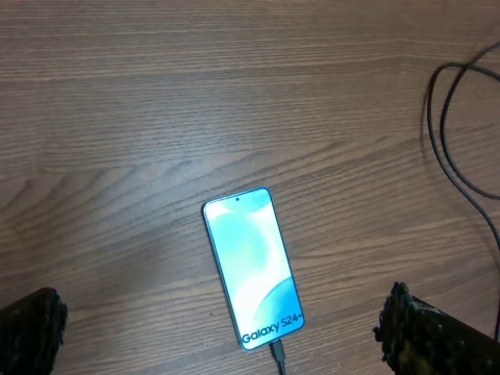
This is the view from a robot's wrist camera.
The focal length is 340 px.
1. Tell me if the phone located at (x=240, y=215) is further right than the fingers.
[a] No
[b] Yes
b
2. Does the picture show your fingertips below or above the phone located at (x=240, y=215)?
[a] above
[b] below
b
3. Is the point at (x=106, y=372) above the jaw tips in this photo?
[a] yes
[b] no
b
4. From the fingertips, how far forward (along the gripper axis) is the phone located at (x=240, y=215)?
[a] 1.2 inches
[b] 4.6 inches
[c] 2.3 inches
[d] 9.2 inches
d
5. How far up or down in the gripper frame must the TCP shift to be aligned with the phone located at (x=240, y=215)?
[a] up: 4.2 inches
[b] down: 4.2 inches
b
